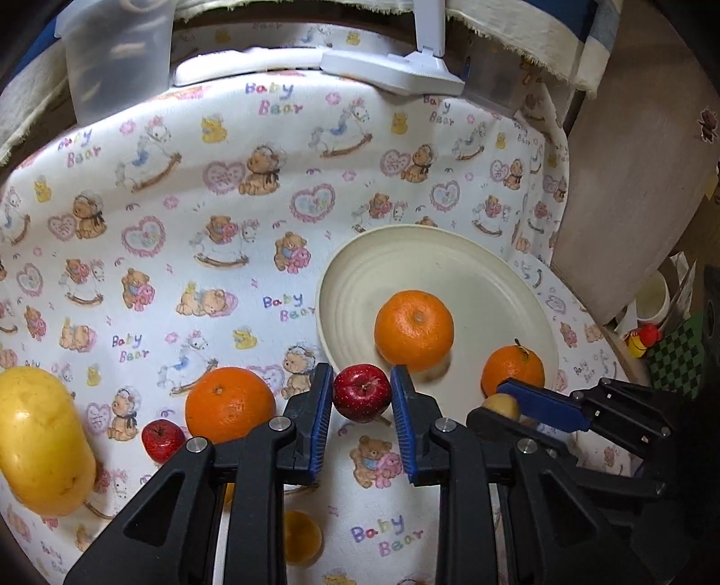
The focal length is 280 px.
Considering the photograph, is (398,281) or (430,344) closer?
(430,344)

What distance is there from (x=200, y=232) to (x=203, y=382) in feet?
0.358

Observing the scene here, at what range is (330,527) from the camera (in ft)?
0.366

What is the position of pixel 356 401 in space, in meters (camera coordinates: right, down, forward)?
(-0.001, 0.040, 0.104)

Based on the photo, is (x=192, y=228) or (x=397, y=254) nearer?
(x=192, y=228)

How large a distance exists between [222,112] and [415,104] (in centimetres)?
13.7

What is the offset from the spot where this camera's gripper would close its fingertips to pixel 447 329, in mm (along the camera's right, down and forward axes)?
(54, -17, 29)

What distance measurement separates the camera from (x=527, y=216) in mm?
314

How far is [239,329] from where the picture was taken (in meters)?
0.181

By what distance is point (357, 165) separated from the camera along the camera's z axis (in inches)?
7.52

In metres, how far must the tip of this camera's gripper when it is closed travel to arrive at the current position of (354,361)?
0.040

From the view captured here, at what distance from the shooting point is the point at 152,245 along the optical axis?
156 millimetres

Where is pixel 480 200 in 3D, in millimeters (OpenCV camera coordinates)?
(128, -105, 255)

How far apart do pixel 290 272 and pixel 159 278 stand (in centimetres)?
10.8

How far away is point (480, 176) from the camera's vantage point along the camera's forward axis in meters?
0.244

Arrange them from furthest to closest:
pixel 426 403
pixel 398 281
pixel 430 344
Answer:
pixel 398 281, pixel 430 344, pixel 426 403

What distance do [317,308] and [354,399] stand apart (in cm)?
7.6

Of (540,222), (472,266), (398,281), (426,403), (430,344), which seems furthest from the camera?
(540,222)

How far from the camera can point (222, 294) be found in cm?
19.3

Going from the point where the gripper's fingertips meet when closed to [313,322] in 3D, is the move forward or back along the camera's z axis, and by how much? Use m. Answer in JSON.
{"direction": "forward", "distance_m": 0.063}

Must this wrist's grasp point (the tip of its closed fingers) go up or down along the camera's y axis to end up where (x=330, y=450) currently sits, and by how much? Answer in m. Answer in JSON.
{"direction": "down", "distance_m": 0.051}

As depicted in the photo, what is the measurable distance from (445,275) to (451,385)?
10.2 centimetres

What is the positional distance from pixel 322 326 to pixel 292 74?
0.174 metres

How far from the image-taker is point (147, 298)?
16.9 cm

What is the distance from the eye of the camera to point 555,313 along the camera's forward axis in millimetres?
258

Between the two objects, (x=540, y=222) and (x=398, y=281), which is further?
(x=540, y=222)

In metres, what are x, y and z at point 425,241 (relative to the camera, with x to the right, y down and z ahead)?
(0.062, -0.055, 0.247)
